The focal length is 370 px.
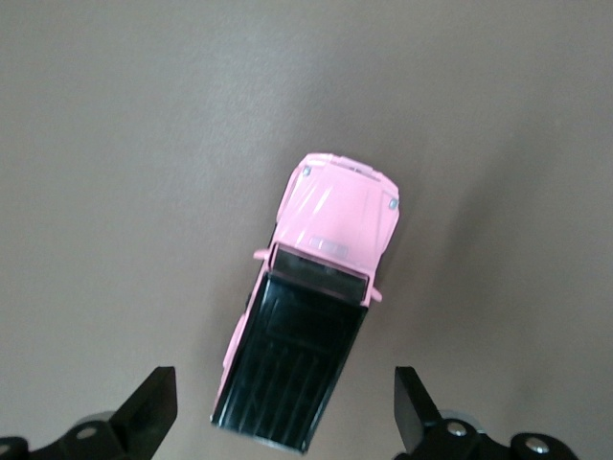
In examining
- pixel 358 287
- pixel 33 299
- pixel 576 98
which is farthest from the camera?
pixel 33 299

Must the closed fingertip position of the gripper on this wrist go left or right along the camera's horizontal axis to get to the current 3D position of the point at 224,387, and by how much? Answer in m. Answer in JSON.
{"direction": "left", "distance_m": 0.024}

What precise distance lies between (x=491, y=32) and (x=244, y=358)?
18.1 centimetres

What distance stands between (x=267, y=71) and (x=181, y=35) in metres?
0.043

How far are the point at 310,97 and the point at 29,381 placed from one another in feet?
0.706

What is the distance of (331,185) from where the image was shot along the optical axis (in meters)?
0.155

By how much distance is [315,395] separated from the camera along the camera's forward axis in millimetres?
149

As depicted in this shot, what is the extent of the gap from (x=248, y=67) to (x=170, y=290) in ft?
0.387

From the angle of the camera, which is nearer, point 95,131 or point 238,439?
point 95,131

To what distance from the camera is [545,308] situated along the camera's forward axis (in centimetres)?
19.2

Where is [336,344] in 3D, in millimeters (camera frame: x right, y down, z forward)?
(11, 43, 145)

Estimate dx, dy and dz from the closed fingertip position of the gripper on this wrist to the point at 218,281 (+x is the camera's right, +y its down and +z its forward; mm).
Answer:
(-36, -38, 27)

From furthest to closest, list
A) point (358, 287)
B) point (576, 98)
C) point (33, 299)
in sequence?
point (33, 299) > point (576, 98) > point (358, 287)

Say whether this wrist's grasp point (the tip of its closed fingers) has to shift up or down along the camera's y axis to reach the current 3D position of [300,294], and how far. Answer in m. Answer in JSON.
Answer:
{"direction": "up", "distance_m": 0.039}

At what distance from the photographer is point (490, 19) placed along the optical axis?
0.168m

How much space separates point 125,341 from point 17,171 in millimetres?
102

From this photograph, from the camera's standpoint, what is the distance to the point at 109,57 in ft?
0.567

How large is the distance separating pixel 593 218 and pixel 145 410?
21.6 centimetres

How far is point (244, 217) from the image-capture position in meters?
0.186

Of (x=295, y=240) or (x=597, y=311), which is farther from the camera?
(x=597, y=311)

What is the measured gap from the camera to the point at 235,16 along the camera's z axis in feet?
0.554

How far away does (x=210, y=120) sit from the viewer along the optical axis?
177 millimetres

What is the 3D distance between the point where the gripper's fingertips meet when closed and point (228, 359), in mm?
26

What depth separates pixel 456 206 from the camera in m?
0.183

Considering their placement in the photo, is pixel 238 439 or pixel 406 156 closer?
pixel 406 156

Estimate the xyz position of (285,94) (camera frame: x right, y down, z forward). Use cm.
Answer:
(-1.1, -6.6, 17.5)

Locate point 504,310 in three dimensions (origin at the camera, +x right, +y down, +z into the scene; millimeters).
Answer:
(102, 40, 193)
